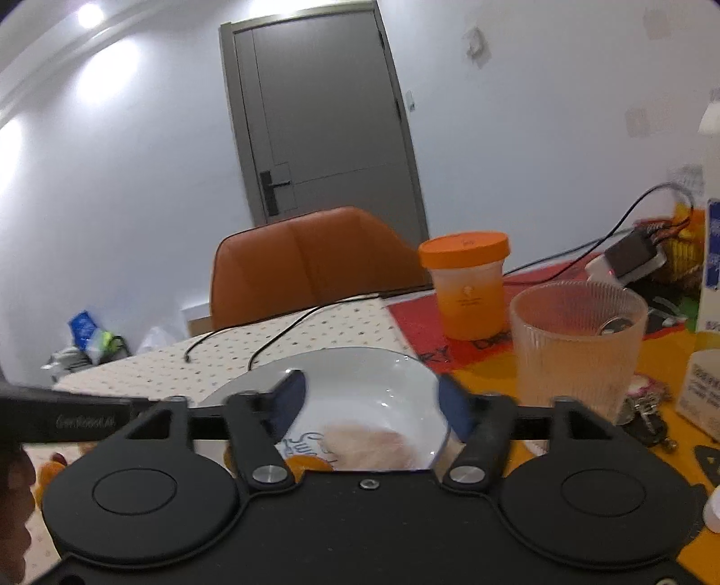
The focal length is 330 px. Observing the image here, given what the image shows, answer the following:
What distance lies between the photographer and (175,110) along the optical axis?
1.40 meters

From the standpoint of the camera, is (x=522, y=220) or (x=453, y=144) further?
(x=453, y=144)

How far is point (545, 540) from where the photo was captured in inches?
1.42

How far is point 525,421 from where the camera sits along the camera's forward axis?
0.269 feet

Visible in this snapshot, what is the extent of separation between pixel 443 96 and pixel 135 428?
1421mm

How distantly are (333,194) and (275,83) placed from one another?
70.5cm

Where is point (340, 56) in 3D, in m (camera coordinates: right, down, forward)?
(-0.161, -1.308, 1.477)

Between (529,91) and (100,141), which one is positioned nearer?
(529,91)

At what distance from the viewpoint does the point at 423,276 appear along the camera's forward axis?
76.5 centimetres

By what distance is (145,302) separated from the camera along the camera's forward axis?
162.6 cm

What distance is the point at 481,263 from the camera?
1.084 ft

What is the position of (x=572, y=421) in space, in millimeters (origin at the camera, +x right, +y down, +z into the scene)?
(57, 34, 77)

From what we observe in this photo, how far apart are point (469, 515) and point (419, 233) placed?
5.979 feet

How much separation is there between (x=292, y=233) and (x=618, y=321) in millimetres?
694

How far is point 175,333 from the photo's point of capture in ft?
5.57

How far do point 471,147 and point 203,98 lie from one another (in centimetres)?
140.1

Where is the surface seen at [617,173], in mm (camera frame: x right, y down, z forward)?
(507, -256, 517)

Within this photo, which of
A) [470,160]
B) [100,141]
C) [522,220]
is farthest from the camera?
[100,141]

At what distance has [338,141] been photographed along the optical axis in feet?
5.27

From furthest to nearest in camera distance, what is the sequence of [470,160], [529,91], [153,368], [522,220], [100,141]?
[100,141]
[470,160]
[522,220]
[529,91]
[153,368]

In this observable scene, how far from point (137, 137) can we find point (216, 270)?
1499 millimetres

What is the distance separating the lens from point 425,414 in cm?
22.1
